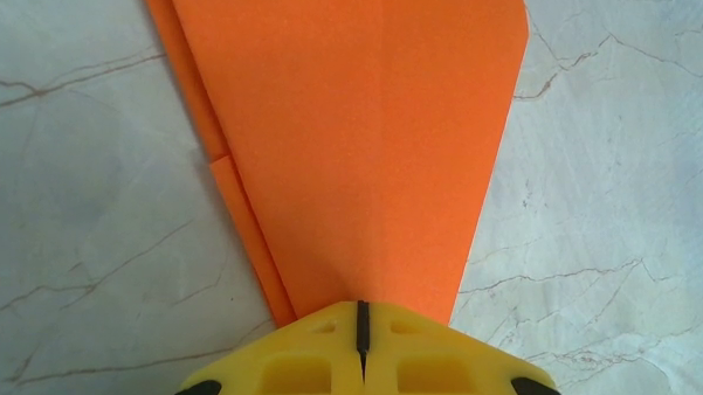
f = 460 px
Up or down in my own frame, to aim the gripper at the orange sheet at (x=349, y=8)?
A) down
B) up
B
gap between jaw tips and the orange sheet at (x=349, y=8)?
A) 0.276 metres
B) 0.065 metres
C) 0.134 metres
B
